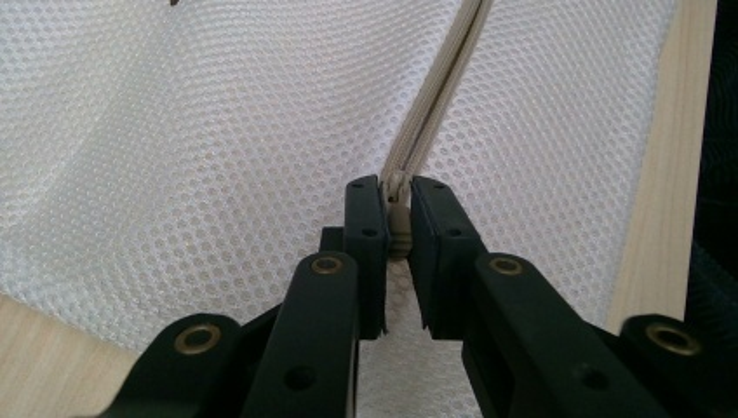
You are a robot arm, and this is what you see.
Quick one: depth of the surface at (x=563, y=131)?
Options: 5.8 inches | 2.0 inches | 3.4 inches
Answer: 5.8 inches
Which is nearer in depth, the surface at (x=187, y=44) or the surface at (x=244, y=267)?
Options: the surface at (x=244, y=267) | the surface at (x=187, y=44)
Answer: the surface at (x=244, y=267)
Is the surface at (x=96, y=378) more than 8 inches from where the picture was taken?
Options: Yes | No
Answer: No
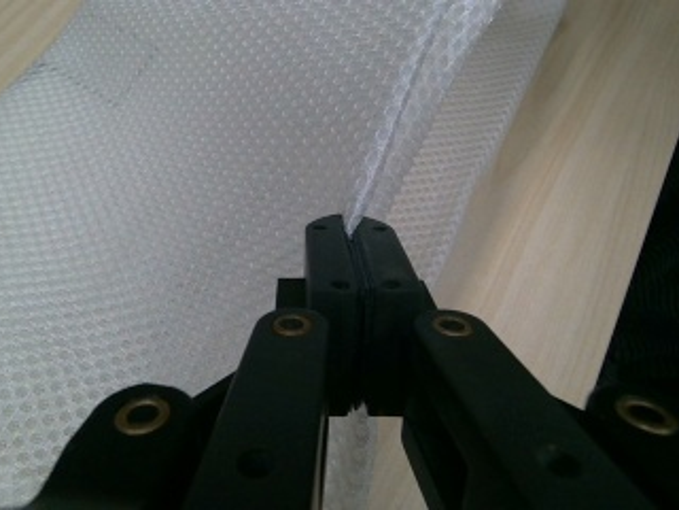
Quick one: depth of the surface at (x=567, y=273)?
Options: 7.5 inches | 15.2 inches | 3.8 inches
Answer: 7.5 inches
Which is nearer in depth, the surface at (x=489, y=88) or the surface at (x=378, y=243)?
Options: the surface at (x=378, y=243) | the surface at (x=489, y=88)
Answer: the surface at (x=378, y=243)
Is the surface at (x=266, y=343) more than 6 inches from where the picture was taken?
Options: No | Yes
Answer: No
